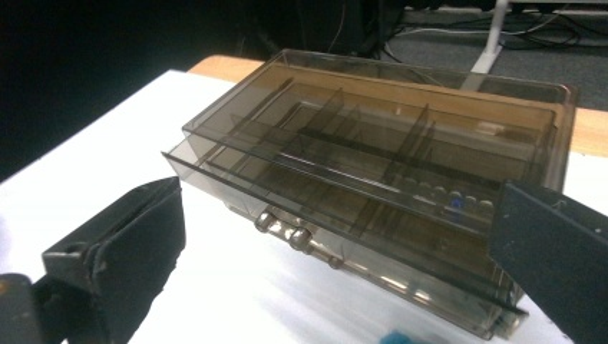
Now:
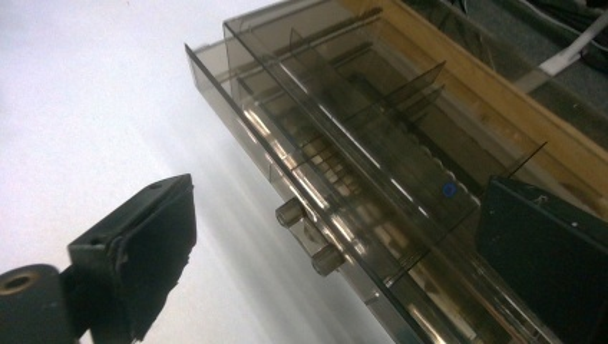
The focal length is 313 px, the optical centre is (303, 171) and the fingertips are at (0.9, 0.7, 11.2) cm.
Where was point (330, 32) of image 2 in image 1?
[262, 106]
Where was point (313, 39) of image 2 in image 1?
[251, 115]
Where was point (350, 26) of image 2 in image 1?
[274, 97]
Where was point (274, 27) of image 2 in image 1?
[217, 118]
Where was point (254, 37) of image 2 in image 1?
[206, 129]
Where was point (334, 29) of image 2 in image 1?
[264, 103]
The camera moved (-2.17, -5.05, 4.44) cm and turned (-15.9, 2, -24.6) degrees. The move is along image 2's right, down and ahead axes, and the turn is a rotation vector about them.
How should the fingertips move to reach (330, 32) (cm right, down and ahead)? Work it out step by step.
In image 1: (262, 106)
Lens distortion: small
Corrected for the turn = (262, 106) rotated by (15.9, -2, 24.6) degrees = (300, -6)
Parallax in y = -6 - 32 = -38 px
Pixels from centre = -6 - 171 = -177 px
Depth = (focal length · move down - pixels from centre · move ahead) / parallax = (313 · (-5.05) - (-177) · 4.44) / (-38) = (-1580.65 - (-785.88)) / (-38) = -794.77 / (-38) = 20.9 cm
Right of the camera = (x - centre x) · depth / focal length = (330 - 303) · 20.9 / 313 = 1.8 cm
Down from the camera = (y - centre y) · depth / focal length = (32 - 171) · 20.9 / 313 = -9.3 cm
Offset = (right, down, depth) - fingertips = (1.8, -9.3, 20.9) - (0.9, 0.7, 11.2) = (0.9, -10.0, 9.7) cm
Between the fingers? no
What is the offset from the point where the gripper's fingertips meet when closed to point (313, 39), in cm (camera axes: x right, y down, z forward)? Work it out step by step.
In image 1: (251, 115)
Lens distortion: small
Corrected for the turn = (251, 115) rotated by (15.9, -2, 24.6) degrees = (285, -2)
Parallax in y = -2 - 39 = -41 px
Pixels from centre = -2 - 171 = -173 px
Depth = (focal length · move down - pixels from centre · move ahead) / parallax = (313 · (-5.05) - (-173) · 4.44) / (-41) = (-1580.65 - (-768.12)) / (-41) = -812.53 / (-41) = 19.8 cm
Right of the camera = (x - centre x) · depth / focal length = (313 - 303) · 19.8 / 313 = 0.6 cm
Down from the camera = (y - centre y) · depth / focal length = (39 - 171) · 19.8 / 313 = -8.4 cm
Offset = (right, down, depth) - fingertips = (0.6, -8.4, 19.8) - (0.9, 0.7, 11.2) = (-0.3, -9.1, 8.6) cm
Between the fingers? no
